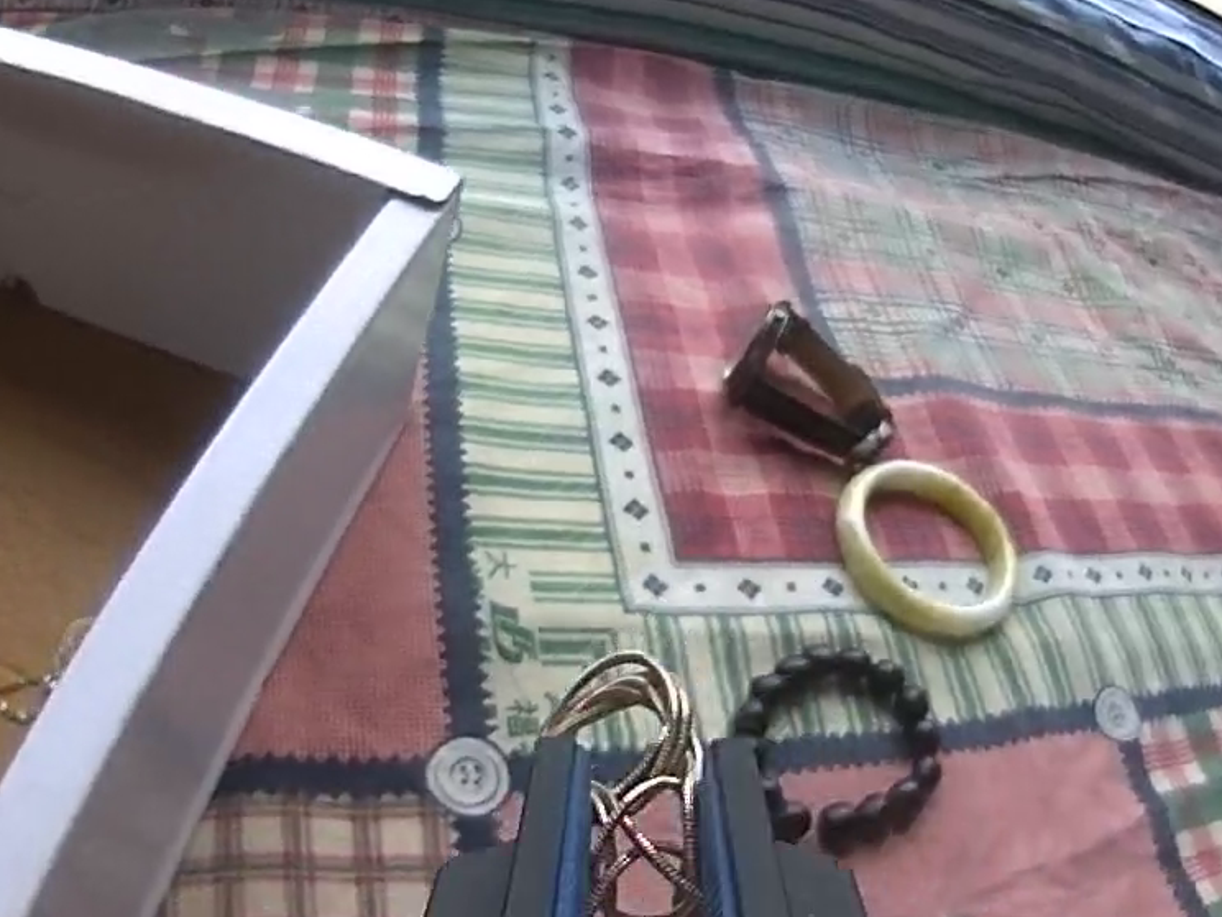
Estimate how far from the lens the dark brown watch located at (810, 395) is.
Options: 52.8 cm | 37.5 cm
37.5 cm
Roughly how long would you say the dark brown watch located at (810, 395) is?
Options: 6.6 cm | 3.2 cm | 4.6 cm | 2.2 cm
6.6 cm
